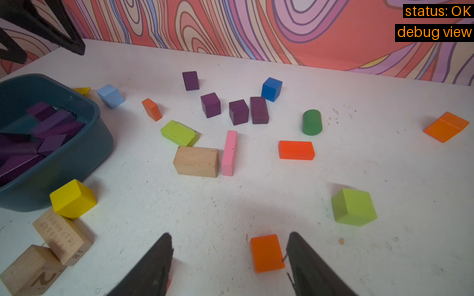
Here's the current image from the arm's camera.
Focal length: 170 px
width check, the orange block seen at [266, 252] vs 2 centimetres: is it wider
yes

